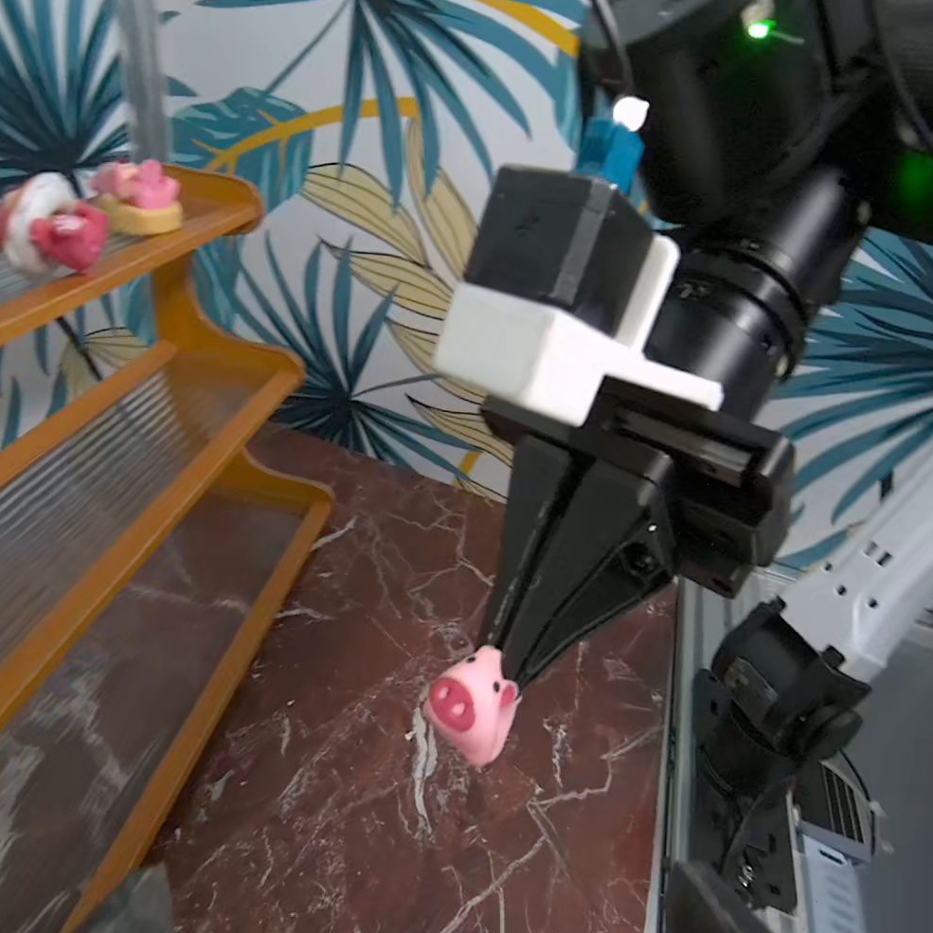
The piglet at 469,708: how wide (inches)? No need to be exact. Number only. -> 1
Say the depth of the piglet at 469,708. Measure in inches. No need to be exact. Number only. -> 8
